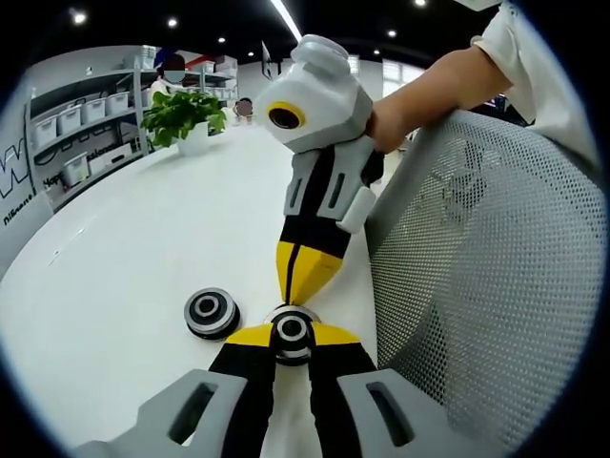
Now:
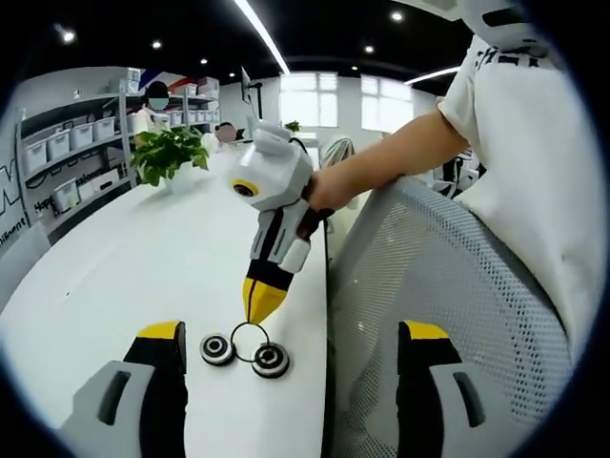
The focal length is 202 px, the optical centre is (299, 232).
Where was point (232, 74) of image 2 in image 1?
[250, 54]
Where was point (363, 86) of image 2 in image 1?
[385, 71]
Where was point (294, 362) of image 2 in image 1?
hidden
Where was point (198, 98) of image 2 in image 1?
[216, 76]
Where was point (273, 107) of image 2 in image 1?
hidden
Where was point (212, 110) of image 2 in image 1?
[229, 87]
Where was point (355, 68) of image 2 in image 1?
[376, 52]
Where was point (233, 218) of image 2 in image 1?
[251, 171]
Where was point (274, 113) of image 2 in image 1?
hidden
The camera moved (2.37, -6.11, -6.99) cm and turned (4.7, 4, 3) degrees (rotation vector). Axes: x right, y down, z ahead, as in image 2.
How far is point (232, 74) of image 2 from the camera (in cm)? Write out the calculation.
Match in image 1: (250, 54)
Lens distortion: too large to triangulate
Depth ≈ 406.5 cm
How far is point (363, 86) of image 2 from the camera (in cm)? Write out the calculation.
Match in image 1: (385, 71)
Lens distortion: too large to triangulate
Depth ≈ 440.7 cm
